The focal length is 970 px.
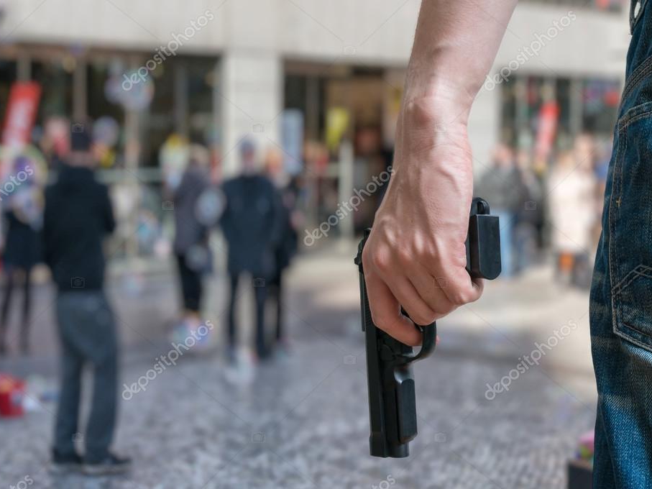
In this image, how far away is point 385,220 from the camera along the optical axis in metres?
1.37

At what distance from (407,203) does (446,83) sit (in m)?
0.18

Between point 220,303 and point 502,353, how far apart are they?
468 cm

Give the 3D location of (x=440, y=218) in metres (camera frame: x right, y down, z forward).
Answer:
(0.15, -0.03, 1.30)

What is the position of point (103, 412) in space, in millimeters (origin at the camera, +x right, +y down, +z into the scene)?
(-1282, 969, 5571)

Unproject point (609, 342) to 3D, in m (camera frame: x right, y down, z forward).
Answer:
(0.40, 0.14, 1.37)

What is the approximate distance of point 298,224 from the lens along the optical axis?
1024cm

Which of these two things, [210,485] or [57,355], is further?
[57,355]

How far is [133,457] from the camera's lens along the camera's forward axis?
18.6ft

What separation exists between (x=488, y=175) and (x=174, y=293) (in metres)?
4.96

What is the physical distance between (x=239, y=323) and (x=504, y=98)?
12308 mm

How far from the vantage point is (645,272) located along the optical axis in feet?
4.27

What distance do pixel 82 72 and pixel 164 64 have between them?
53.7 inches

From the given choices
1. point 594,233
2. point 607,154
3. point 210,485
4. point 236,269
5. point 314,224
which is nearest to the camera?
point 210,485

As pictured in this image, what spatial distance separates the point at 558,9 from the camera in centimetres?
2091

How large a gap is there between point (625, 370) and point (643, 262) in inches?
5.9

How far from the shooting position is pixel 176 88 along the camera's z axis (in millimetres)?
15597

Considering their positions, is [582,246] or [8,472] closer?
[8,472]

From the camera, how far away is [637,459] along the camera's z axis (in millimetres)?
1298

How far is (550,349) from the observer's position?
28.9 ft

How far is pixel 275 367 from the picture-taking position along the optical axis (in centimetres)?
870

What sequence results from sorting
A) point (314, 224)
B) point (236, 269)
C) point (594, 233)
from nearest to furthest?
point (236, 269) → point (594, 233) → point (314, 224)

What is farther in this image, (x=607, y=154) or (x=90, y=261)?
(x=607, y=154)
